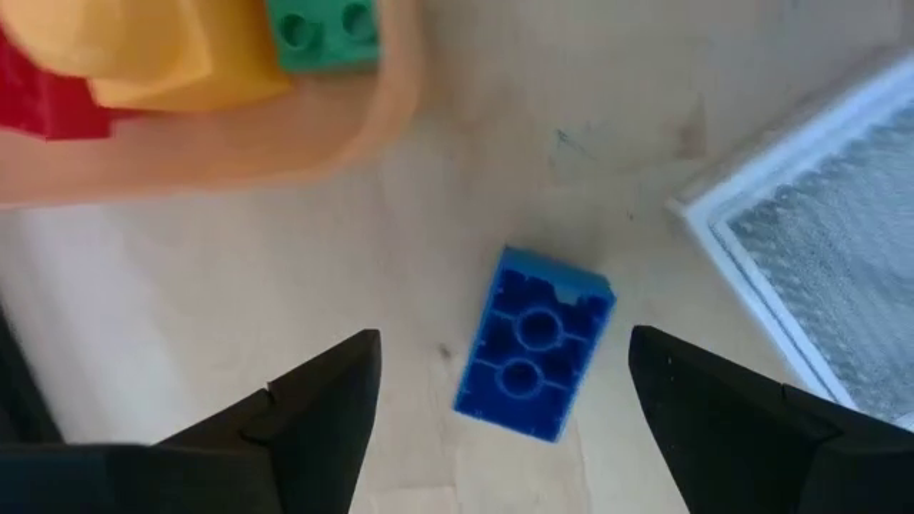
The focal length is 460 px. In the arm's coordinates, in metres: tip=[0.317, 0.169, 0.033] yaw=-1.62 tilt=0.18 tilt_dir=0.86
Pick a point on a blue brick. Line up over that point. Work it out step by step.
Blue brick: pixel (533, 341)
Where the gripper would land: (507, 313)
Gap right in the picture ≈ 0.006 m
Gap up in the picture ≈ -0.008 m
Picture right, in the arm's axes = (cos(yaw), sin(yaw)) = (cos(-1.62), sin(-1.62)) = (-0.049, -0.999)
Picture up, in the arm's axes = (-sin(yaw), cos(yaw)) = (0.999, -0.049)
Move = gap right × picture right + gap up × picture up = 0.006 × (-0.049, -0.999) + (-0.008) × (0.999, -0.049) = (-0.008, -0.006) m
Target = tip + move = (0.317, 0.169) + (-0.008, -0.006) = (0.309, 0.163) m
Length of the move = √((-0.008)² + (-0.006)²) = 0.010 m
Already lined up (within 0.02 m)? 0.010 < 0.02, so yes
